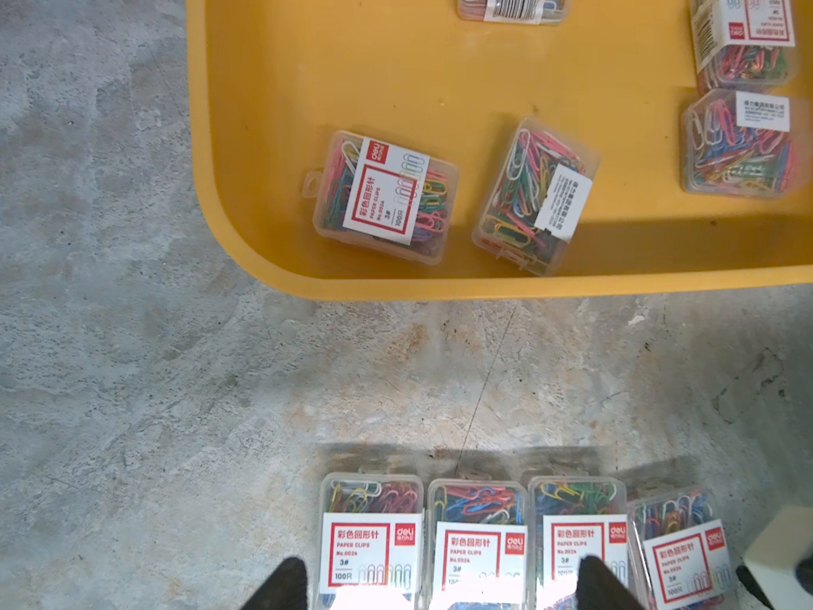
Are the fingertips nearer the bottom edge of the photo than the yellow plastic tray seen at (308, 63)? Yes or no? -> Yes.
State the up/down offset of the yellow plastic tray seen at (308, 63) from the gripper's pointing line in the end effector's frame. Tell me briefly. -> A correction of 4.9 inches up.
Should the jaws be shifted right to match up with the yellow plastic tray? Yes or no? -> No
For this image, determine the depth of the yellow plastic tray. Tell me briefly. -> Around 9.2 inches.
